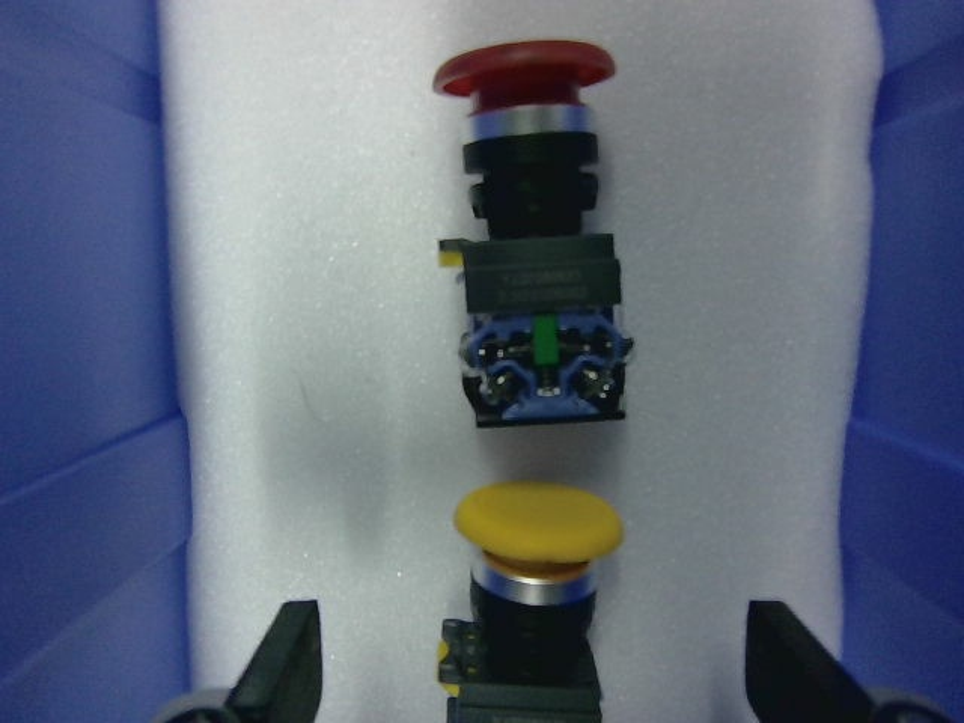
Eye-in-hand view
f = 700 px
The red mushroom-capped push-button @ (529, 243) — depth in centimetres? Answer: 14.6 cm
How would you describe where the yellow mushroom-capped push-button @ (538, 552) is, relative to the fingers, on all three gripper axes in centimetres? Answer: Left by 0.1 cm; up by 1.8 cm; back by 0.7 cm
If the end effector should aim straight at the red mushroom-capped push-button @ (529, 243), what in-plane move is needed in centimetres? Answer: Left by 0.3 cm; up by 8.4 cm
